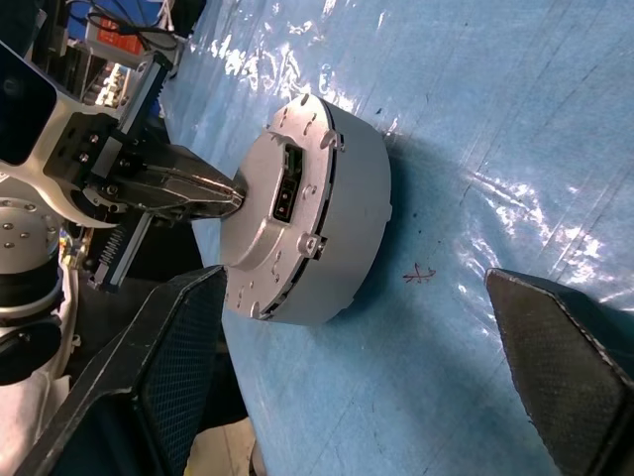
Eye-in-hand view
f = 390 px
Prompt: I'd like to know which is nearer the camera: the surface at (279,412) or the surface at (479,267).
Response: The surface at (479,267)

Prompt: In the actual world, the surface at (279,412) is how far from the surface at (475,292)?
Response: 12.5 centimetres

Prompt: Is the surface at (475,292) further away from the camera than the surface at (374,139)?
Response: No

Prompt: Tell me the distance between the surface at (479,267) and the surface at (374,139).
Response: 6.0 centimetres

